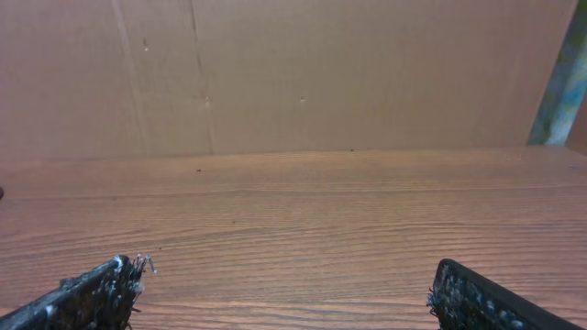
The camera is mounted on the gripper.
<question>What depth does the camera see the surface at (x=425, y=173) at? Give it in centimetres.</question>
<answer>The surface at (x=425, y=173) sits about 52.9 cm away.</answer>
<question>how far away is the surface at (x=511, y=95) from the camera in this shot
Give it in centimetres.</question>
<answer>Looks like 58.5 cm.</answer>
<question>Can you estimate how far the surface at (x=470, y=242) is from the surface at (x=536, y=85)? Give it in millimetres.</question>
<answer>About 416 mm, straight-line.</answer>
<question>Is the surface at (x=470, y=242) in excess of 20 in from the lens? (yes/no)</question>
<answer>no</answer>
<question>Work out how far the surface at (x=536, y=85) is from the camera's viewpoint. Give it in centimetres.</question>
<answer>About 57.6 cm from the camera.</answer>
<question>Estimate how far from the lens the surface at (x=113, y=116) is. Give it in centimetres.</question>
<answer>Depth: 61.7 cm.</answer>
